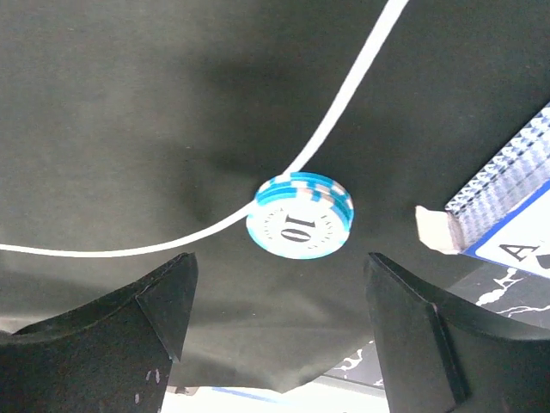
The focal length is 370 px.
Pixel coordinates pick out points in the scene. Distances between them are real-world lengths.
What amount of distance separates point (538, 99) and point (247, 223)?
0.342 feet

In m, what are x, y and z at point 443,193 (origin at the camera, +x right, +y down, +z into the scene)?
(0.063, -0.005, 0.136)

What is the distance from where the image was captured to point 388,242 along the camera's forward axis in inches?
6.35

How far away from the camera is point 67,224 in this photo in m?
0.179

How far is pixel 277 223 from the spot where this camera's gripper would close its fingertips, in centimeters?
1.4

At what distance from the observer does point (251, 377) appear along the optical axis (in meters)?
0.311

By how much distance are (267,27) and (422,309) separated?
83 mm

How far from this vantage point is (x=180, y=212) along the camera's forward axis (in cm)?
16.3

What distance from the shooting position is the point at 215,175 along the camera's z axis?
14.4cm

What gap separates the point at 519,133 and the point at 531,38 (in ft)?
0.097

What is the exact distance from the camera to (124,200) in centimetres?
16.1

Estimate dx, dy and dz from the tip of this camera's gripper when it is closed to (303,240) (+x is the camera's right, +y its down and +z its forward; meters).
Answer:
(0.010, -0.007, 0.002)

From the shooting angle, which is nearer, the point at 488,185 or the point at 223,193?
the point at 488,185

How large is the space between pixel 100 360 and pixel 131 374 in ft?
0.058

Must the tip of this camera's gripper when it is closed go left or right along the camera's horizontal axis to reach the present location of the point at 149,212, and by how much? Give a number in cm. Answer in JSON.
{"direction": "left", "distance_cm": 5.7}

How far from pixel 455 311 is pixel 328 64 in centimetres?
7.3

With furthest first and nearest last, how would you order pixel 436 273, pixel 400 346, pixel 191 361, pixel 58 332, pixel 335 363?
pixel 191 361 → pixel 335 363 → pixel 436 273 → pixel 400 346 → pixel 58 332

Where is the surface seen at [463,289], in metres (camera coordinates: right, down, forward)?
(0.094, 0.041, 0.183)

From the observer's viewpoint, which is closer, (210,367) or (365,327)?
(365,327)

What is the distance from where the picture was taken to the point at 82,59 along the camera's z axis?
11.5 cm

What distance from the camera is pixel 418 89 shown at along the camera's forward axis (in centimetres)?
10.9

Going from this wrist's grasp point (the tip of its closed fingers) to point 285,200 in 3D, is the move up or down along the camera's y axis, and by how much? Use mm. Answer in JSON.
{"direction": "up", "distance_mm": 23}

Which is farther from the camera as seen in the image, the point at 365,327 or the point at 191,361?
the point at 191,361

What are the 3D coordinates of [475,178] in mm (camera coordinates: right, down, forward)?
(70, -10, 127)

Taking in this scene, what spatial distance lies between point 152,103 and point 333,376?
253 millimetres

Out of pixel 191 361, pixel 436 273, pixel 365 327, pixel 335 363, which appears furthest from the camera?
pixel 191 361

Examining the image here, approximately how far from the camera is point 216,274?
19.6 cm
